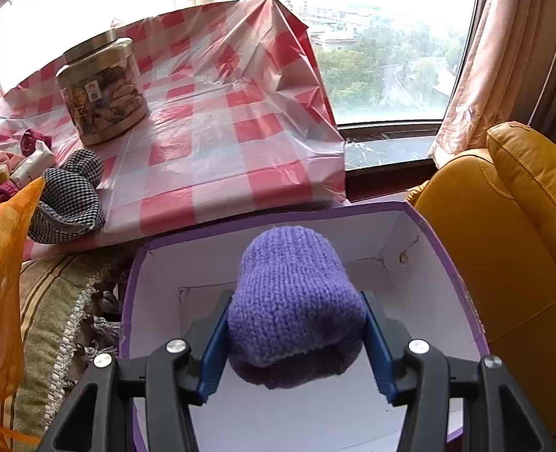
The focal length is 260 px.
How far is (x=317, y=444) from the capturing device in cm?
21.1

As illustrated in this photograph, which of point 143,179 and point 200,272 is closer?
point 143,179

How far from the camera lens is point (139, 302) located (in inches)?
8.98

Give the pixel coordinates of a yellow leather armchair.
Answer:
(552, 262)

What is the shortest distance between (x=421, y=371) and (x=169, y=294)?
29.9cm

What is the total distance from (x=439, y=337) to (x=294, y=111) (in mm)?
321

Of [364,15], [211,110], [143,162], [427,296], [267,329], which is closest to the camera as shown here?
[267,329]

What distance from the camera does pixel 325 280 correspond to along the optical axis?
97 millimetres

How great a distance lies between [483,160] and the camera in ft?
1.236

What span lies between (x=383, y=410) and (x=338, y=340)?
236mm

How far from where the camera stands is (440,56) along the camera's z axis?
0.947 m

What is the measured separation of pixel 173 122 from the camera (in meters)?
0.350

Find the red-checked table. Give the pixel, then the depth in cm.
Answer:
(218, 141), 30.2 cm

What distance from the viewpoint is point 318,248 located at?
11.9cm

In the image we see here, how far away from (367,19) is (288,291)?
3.918 feet

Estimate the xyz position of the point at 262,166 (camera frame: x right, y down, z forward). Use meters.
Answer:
(-0.016, -0.060, 0.265)

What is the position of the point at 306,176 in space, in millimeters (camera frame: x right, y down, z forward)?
(28, -49, 253)

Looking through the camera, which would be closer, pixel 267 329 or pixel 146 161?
pixel 267 329

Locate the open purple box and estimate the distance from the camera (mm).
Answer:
(432, 262), 246 mm

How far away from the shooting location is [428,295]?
0.253 metres
